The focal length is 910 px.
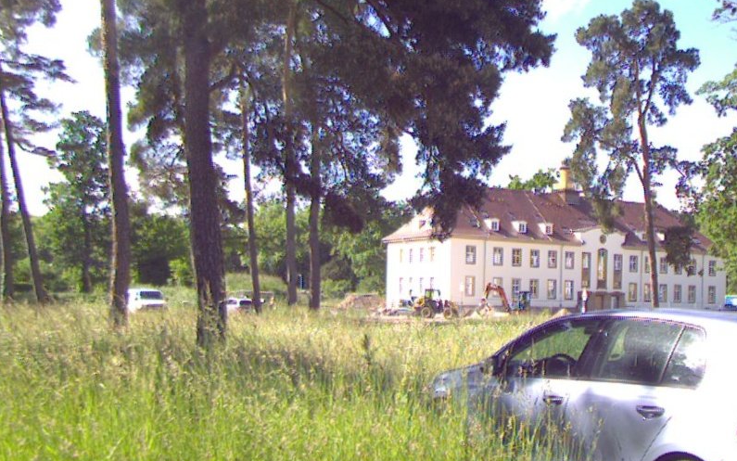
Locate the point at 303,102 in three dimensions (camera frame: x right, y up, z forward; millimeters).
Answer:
(-596, 1146, 8742)

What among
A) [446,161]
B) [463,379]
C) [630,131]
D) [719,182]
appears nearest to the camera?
[463,379]

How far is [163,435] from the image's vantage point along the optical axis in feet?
16.5

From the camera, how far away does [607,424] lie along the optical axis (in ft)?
18.8

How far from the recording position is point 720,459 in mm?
4851

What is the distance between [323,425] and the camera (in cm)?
521

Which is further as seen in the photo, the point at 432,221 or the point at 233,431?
the point at 432,221

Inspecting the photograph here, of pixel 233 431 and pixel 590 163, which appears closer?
pixel 233 431

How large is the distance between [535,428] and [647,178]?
60891mm

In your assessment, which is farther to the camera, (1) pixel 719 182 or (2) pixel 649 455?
(1) pixel 719 182

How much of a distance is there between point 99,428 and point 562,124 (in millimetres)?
58556

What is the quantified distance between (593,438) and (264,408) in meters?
2.12

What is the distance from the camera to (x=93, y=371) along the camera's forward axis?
456cm

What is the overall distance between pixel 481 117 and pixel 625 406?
5880 millimetres

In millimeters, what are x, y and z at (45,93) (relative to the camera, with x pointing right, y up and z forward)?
(-18179, 7403, 53690)

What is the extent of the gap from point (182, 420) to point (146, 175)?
54.6 m

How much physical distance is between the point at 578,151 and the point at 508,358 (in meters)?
57.0

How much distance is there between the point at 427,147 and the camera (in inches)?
472

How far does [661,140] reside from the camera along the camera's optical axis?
6220 centimetres

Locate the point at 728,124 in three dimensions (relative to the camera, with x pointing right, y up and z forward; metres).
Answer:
(30.41, 8.57, 76.24)

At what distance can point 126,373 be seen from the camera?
501cm

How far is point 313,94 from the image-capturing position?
8.84 metres

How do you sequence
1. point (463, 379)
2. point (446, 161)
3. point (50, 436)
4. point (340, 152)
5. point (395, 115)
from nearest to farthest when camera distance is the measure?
point (50, 436), point (463, 379), point (446, 161), point (395, 115), point (340, 152)
